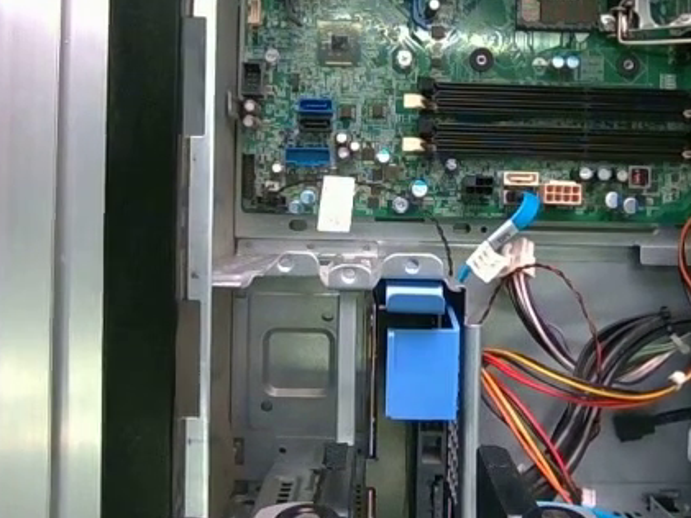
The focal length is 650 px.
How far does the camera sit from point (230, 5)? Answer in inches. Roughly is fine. The depth is 12 inches.
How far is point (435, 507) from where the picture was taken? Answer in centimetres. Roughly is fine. The depth is 19 centimetres.
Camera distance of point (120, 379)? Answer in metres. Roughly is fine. Roughly 0.17 metres from the viewpoint.
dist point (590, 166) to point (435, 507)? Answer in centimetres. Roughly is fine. I get 20 centimetres.
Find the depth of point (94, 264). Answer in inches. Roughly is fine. Somewhere near 14 inches.
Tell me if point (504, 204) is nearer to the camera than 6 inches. No
